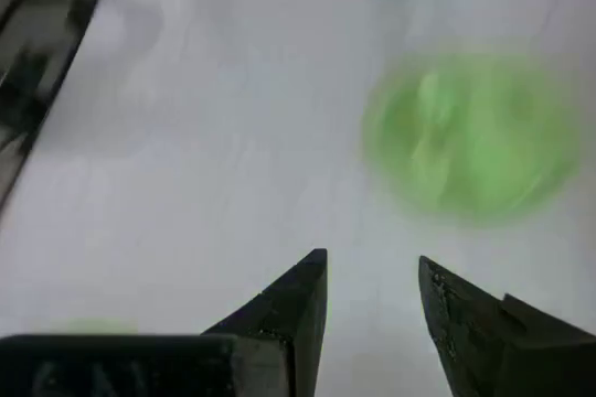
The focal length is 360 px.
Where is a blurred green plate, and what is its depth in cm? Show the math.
Pixel: (471, 139)
Endpoints: (363, 136), (576, 136)
Size in the image = 576 - 363 = 213 px
Real size ~ 15.8 cm
Depth = focal length * real size / size in the image = 360 * 15.8 / 213 = 26.7 cm
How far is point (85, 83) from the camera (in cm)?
35.6
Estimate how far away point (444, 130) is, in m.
0.28
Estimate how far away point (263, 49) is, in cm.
34.3
